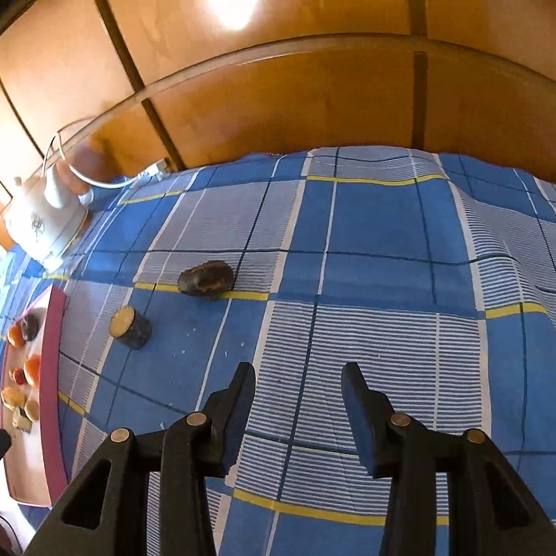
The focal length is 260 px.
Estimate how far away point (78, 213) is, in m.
0.343
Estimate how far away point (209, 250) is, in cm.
25.9
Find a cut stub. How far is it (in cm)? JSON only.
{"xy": [130, 328], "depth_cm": 20.0}
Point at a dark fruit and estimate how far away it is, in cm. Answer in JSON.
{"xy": [206, 279], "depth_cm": 19.9}
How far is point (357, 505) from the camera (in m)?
0.126
